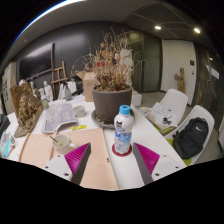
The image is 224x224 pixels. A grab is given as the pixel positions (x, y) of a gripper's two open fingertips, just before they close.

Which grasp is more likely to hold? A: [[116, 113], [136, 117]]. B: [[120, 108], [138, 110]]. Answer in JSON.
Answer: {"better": "A", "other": "misses"}

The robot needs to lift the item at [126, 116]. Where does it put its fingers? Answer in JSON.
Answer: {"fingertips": [[114, 113], [135, 119]]}

